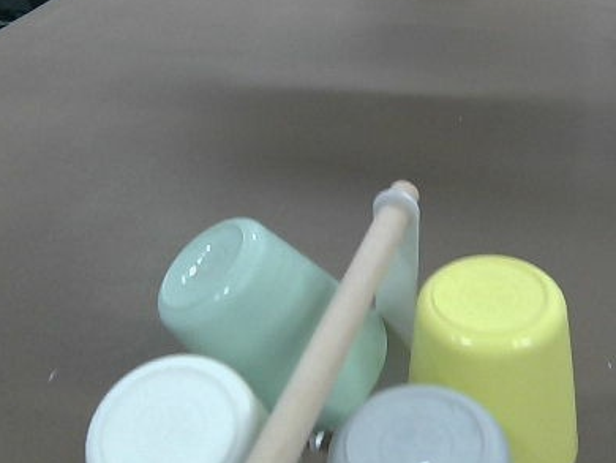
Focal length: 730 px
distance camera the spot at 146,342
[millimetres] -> Roughly 498 mm
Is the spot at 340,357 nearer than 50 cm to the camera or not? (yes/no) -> Yes
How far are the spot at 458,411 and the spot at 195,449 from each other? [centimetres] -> Roughly 8.5 cm
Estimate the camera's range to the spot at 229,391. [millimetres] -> Roughly 249 mm
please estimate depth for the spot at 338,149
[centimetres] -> Roughly 67.6 cm
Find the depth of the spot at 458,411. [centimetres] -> Roughly 23.5 cm
